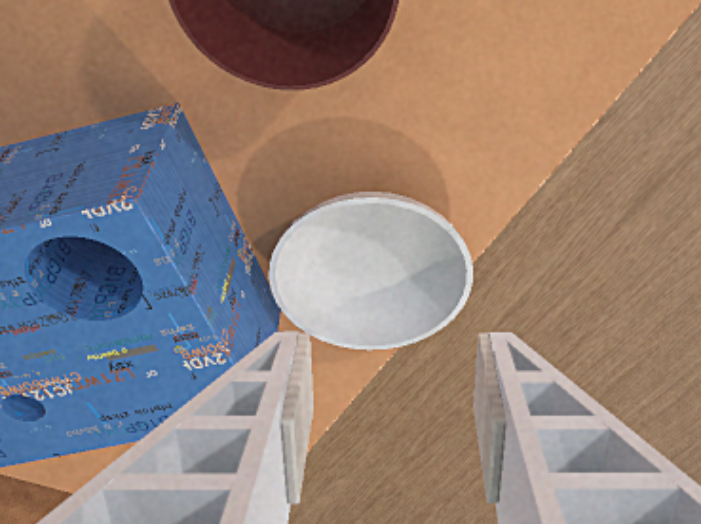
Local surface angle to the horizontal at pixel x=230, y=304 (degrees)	90
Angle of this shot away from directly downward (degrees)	41
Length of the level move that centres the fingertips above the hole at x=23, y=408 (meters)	0.236
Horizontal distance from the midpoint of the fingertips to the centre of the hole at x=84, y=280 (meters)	0.151
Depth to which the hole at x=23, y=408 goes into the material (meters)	0.009
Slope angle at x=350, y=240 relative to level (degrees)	0
